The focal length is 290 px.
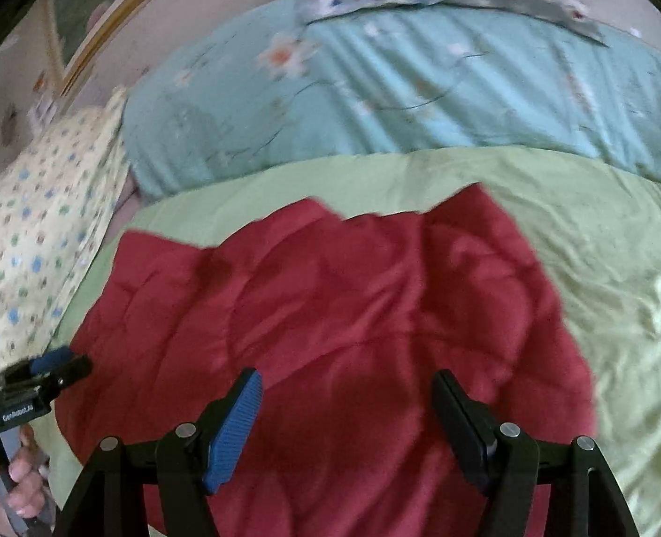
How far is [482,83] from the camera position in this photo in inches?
14.30

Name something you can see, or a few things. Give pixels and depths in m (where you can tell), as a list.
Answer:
- jacket (338, 331)
- bedspread (629, 274)
- blue flowered quilt (408, 91): 0.414 m

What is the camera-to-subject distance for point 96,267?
598 mm

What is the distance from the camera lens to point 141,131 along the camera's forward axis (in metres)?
0.585

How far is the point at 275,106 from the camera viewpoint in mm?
483

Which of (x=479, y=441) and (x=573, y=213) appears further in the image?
(x=573, y=213)

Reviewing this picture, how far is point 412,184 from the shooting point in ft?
1.435

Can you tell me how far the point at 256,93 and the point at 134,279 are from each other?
40.7 centimetres

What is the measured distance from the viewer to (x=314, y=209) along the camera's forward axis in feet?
0.810

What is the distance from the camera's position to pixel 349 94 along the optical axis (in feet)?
1.455

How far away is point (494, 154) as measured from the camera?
1.325ft

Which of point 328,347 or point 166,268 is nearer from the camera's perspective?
point 328,347

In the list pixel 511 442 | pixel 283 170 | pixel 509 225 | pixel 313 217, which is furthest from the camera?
pixel 283 170

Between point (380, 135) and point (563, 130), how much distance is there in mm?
350

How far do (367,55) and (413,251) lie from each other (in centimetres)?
40.3

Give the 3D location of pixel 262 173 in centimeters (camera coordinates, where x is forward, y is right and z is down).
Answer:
(58.0, -14.4, -20.3)

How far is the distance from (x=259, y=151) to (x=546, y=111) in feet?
1.849

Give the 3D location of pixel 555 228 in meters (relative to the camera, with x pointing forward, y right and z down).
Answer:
(0.278, 0.278, -0.057)
